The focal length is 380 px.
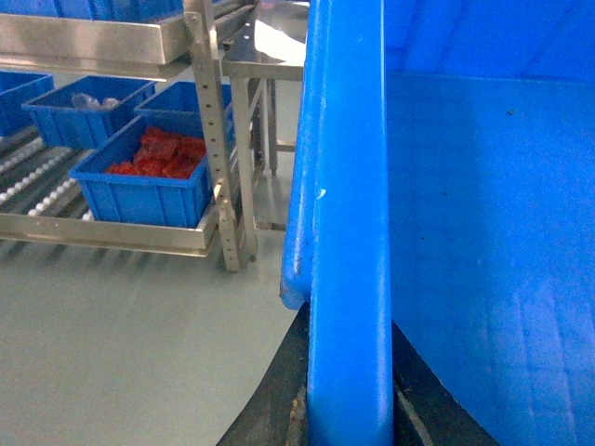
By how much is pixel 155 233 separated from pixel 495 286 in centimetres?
100.4

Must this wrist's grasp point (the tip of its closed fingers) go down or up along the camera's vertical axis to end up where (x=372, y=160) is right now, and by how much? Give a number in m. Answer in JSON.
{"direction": "up", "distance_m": 0.038}

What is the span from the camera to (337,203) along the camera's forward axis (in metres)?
0.077

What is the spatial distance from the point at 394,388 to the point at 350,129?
0.055 m

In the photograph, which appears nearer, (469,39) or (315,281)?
(315,281)

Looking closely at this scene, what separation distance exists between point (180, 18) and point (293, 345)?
3.035 ft

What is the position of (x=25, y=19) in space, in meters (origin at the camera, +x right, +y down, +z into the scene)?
(-0.533, -0.402, 0.712)

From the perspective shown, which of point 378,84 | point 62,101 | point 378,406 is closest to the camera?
point 378,406

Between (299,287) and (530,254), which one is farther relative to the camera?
(530,254)

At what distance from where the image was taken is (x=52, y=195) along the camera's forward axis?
120.1 centimetres

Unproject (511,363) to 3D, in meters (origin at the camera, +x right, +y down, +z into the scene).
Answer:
(0.122, 0.079, 0.222)

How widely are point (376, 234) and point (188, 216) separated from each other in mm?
1055

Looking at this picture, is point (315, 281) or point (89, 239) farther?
point (89, 239)

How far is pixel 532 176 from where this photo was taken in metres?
0.265

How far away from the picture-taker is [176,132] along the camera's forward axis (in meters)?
1.357

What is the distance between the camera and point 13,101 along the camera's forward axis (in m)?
1.523

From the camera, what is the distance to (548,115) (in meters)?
0.282

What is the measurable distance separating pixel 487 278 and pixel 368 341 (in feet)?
0.661

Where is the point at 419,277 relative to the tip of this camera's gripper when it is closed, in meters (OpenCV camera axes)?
(0.063, 0.007, 0.139)

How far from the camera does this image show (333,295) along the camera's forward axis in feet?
0.235

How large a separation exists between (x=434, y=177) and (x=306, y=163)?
20.1 cm

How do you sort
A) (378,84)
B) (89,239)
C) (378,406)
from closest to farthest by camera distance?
(378,406) → (378,84) → (89,239)

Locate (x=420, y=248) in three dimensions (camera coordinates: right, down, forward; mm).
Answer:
(75, 11, 246)

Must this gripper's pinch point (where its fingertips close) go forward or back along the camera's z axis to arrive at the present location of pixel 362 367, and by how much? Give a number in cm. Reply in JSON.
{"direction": "back", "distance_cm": 3.3}

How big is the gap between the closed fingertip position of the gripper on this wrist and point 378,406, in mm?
37

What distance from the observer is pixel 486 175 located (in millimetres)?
265

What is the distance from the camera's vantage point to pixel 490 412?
209 mm
